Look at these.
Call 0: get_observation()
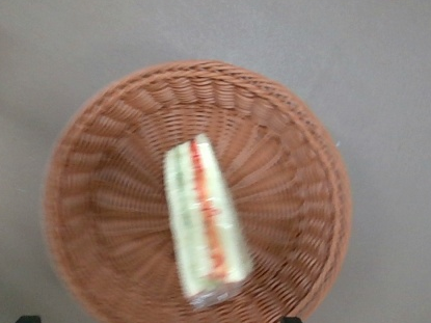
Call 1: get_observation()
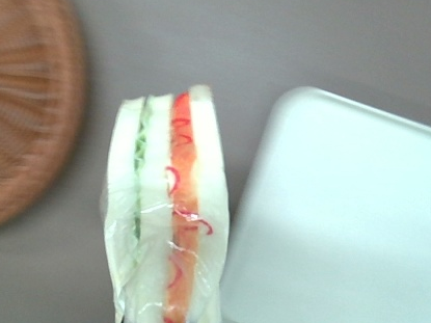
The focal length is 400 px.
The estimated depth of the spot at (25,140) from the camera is 382 mm.
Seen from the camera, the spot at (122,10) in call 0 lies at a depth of 407 mm.
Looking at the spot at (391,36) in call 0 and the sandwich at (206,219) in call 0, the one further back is the spot at (391,36) in call 0.
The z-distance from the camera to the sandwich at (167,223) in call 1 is 149 mm.
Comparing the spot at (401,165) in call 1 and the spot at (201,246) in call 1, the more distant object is the spot at (401,165) in call 1.
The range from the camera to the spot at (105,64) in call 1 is 390 mm.
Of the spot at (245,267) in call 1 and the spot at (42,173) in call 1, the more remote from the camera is the spot at (245,267) in call 1.
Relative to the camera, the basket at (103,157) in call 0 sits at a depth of 409 mm.
